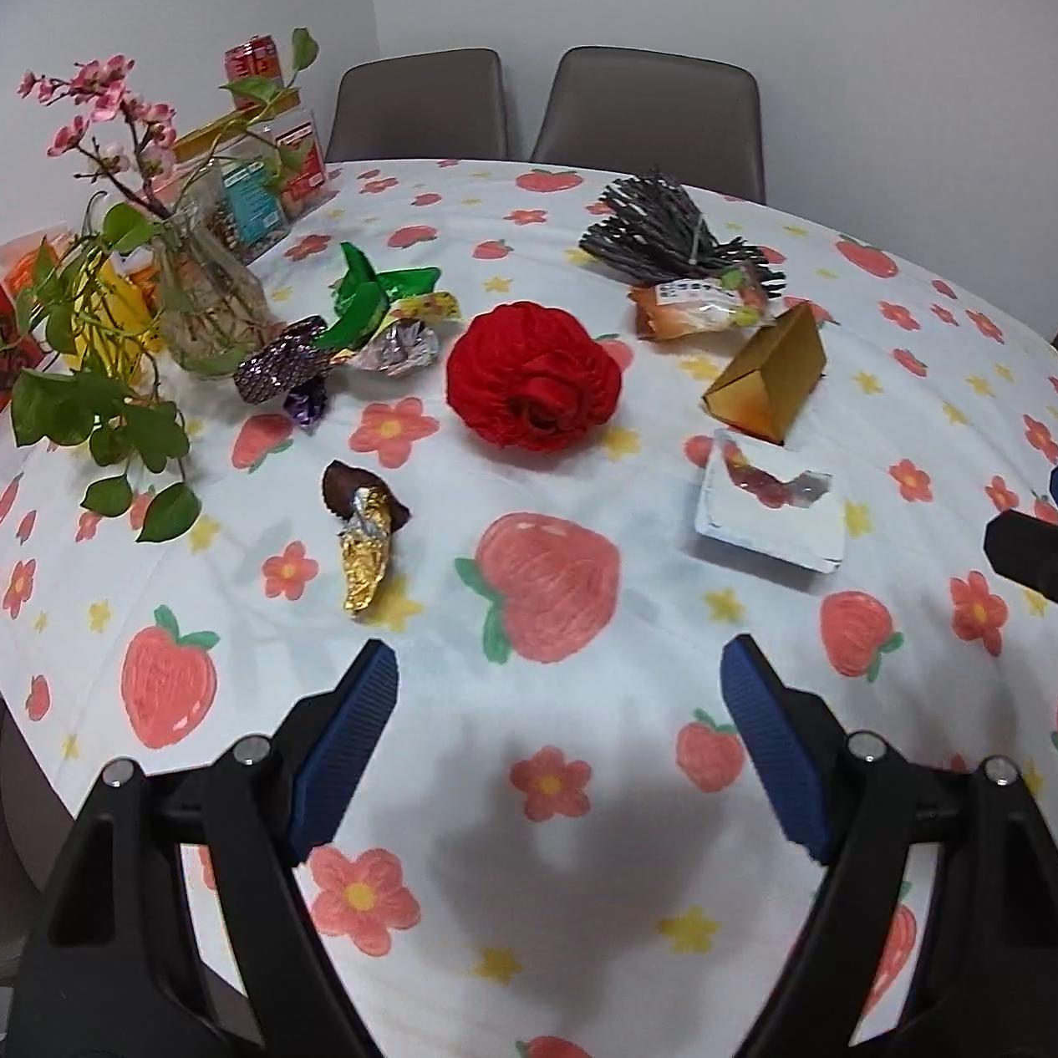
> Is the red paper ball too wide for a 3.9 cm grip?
yes
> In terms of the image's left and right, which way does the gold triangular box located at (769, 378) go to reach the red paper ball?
left
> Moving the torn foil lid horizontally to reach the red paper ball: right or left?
left
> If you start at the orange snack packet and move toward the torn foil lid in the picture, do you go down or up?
down
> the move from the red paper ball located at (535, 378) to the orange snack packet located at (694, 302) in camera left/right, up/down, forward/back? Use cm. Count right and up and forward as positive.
[10.0, 7.5, 7.6]
